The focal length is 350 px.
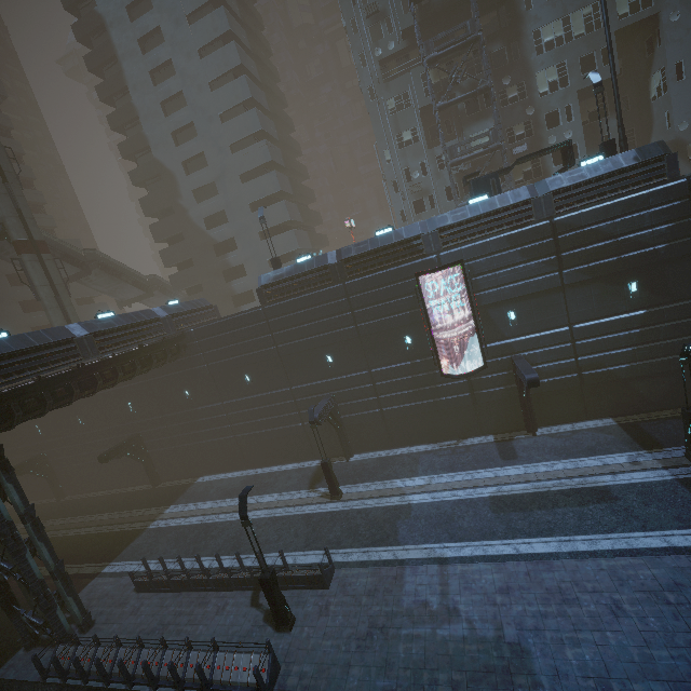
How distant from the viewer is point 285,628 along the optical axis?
13203mm

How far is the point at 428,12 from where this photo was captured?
1091 inches

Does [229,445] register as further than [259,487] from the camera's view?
Yes

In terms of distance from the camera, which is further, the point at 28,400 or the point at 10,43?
the point at 10,43

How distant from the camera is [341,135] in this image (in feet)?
206

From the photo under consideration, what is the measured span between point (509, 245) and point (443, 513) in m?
14.6

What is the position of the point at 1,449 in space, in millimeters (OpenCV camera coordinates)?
(-14766, 4474, 14836)

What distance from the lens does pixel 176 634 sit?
14672 millimetres

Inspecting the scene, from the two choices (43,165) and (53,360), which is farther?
(43,165)

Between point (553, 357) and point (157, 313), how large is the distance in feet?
84.2

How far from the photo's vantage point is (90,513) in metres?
28.6

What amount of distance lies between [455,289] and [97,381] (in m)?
20.8

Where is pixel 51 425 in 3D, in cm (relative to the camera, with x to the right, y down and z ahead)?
(-2738, 749, 3216)

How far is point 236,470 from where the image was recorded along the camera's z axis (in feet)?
92.8

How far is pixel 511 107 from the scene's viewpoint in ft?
95.8

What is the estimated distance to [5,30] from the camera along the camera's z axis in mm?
66188

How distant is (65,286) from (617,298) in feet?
131

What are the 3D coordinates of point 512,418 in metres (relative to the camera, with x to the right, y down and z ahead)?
(10.49, 4.58, 21.72)

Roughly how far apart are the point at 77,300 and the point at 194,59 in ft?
102

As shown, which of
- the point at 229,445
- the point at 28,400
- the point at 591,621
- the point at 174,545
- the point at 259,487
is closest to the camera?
the point at 591,621

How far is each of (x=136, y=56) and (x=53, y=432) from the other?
38463 millimetres

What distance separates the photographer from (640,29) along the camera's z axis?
27.6 metres

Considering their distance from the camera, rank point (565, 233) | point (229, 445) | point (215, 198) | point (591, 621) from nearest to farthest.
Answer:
1. point (591, 621)
2. point (565, 233)
3. point (229, 445)
4. point (215, 198)
